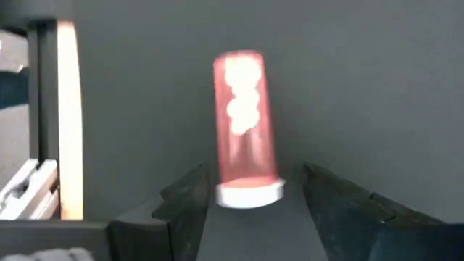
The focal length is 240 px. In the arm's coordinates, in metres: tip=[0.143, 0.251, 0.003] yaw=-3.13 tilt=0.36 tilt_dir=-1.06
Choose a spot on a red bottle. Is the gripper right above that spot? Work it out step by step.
Red bottle: pixel (245, 127)
Where the gripper would land: (255, 171)
Offset right in the picture ≈ -0.004 m
Offset up in the picture ≈ 0.021 m
Picture right, in the arm's axes = (cos(yaw), sin(yaw)) = (cos(-3.13), sin(-3.13)) = (-1.000, -0.012)
Picture up, in the arm's axes = (-sin(yaw), cos(yaw)) = (0.012, -1.000)
Move = offset right × picture right + offset up × picture up = -0.004 × (-1.000, -0.012) + 0.021 × (0.012, -1.000) = (0.004, -0.021) m
Target = tip + move = (0.143, 0.251) + (0.004, -0.021) = (0.147, 0.230) m
Distance to move = √(0.004² + (-0.021)²) = 0.021 m
Lined up (within 0.02 m)? 0.021 ≥ 0.02, so no
